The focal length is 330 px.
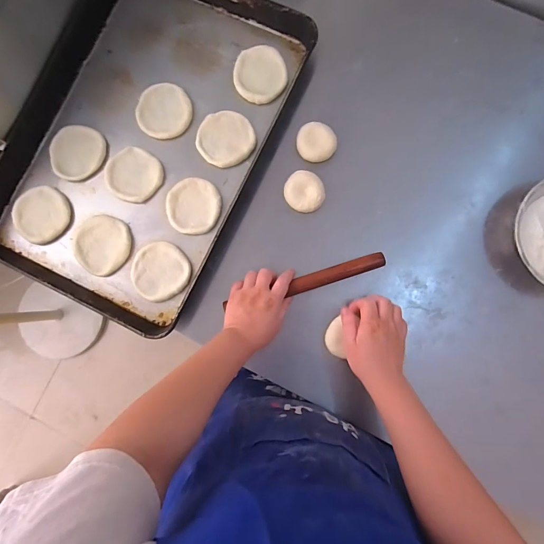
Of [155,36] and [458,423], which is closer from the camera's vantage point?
[458,423]

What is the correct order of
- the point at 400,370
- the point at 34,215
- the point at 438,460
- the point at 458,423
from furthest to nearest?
the point at 34,215, the point at 458,423, the point at 400,370, the point at 438,460

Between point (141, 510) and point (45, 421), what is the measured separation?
1338 mm

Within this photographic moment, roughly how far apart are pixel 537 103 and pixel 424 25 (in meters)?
0.238

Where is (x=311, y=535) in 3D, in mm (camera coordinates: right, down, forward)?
(25, 169, 210)

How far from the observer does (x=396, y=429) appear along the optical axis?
41.7 cm

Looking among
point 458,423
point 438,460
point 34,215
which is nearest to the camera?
point 438,460

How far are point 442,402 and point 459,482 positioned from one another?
176mm

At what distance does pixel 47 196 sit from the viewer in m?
0.591

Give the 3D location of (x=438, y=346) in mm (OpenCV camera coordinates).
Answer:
(277, 123, 547)

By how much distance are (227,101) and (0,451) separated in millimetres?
1545

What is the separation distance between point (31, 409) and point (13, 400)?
0.077 m

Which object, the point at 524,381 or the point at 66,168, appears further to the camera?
the point at 66,168

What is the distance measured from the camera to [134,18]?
612 mm

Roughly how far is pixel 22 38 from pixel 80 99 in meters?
0.122

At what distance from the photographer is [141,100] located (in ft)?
1.925

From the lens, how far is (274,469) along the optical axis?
33.3 centimetres

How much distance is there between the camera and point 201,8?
60.7 centimetres

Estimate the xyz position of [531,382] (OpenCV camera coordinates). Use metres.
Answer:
(0.422, 0.180, 0.536)

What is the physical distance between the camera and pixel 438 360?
1.780 ft

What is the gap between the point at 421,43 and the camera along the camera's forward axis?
581mm

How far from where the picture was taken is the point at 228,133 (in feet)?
1.932

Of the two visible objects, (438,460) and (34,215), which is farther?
(34,215)
